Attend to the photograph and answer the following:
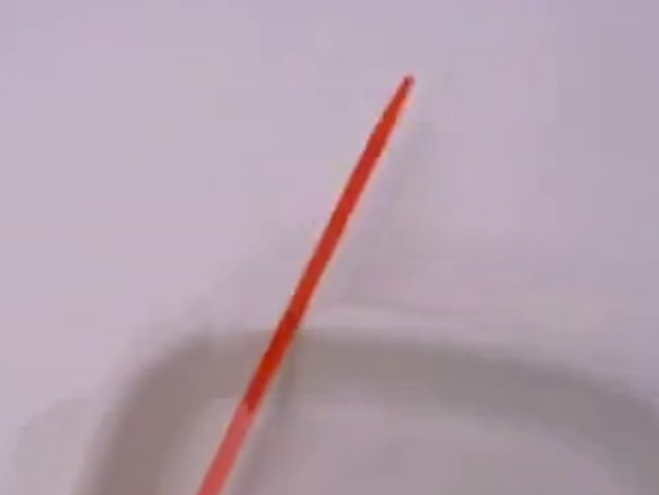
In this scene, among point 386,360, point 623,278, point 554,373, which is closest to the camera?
point 554,373

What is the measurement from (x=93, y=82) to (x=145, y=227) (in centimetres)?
8.4

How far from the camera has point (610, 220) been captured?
1.030 feet

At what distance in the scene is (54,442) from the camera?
0.867 feet

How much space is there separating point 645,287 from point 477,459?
8.4 centimetres

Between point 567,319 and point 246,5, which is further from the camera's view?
point 246,5

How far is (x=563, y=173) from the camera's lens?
0.326 m

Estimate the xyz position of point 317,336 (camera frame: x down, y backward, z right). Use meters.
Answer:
(0.029, -0.274, -0.004)

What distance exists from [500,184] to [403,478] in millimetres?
118

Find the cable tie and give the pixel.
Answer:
[270,354]

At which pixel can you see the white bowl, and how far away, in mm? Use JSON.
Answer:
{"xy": [593, 437], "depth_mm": 266}

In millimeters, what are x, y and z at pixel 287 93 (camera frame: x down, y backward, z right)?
(-64, -364, -18)

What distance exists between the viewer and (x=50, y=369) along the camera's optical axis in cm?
32.3

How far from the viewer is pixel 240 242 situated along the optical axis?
1.098 feet

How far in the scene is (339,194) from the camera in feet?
1.106

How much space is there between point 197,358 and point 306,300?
56 millimetres

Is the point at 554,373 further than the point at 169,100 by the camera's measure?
No

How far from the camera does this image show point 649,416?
24.5 cm

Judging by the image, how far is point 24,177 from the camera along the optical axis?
1.206 ft
